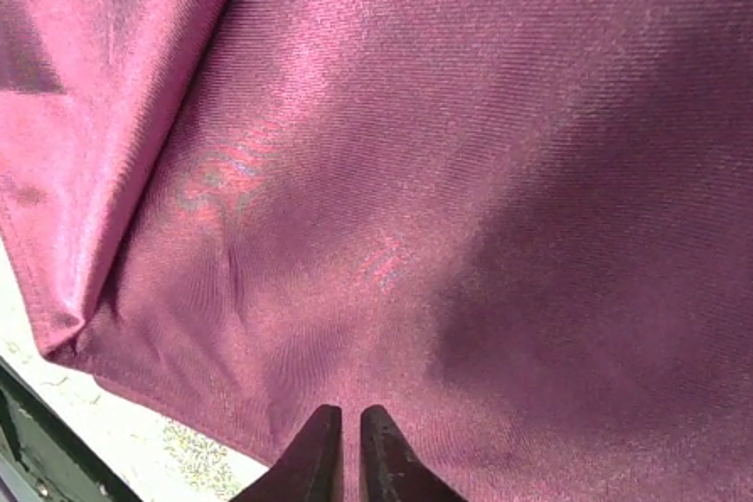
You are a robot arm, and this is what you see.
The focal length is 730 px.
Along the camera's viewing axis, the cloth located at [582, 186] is 10.2 centimeters out.
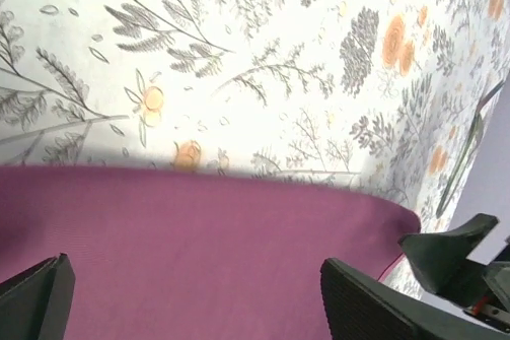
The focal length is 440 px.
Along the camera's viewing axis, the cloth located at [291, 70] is 25.7 centimeters out.
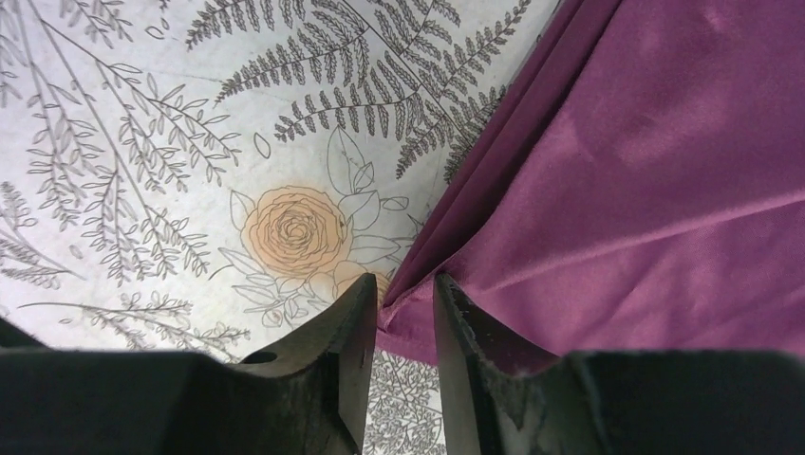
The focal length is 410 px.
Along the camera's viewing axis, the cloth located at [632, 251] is 17.7 centimeters out.
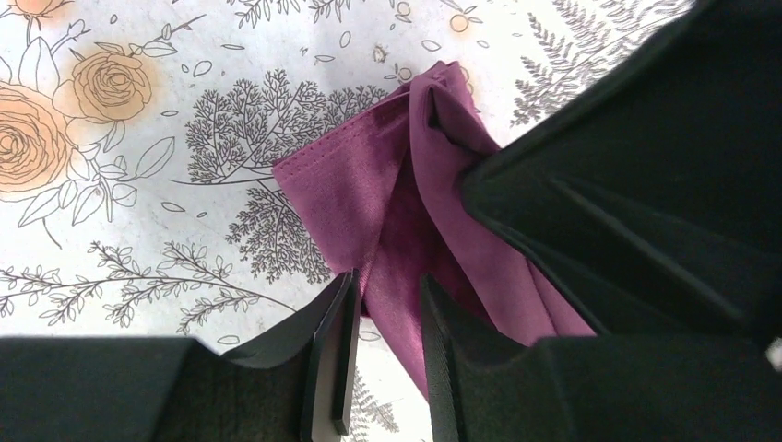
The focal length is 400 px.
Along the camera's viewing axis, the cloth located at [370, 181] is 15.5 centimeters out.
